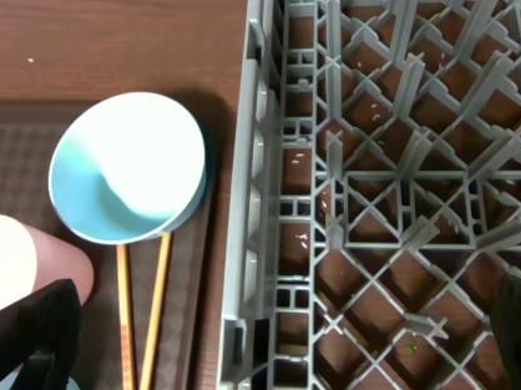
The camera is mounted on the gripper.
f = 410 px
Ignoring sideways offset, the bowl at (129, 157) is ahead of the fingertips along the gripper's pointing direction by 0.242 m.
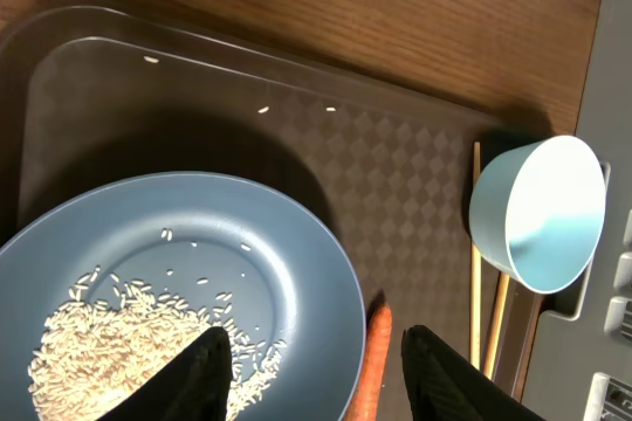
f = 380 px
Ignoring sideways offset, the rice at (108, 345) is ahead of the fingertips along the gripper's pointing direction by 0.085 m.
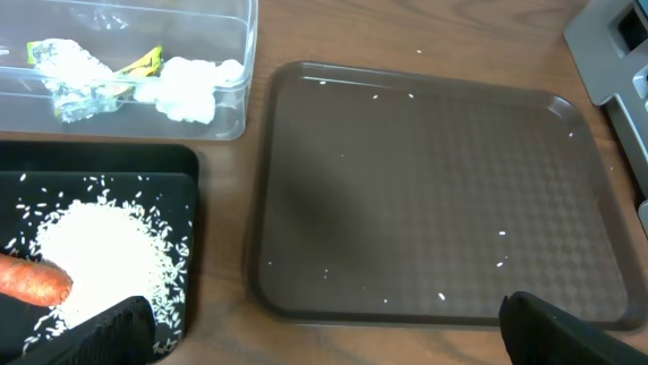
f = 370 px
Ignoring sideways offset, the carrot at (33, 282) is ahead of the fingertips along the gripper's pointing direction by 0.154 m.
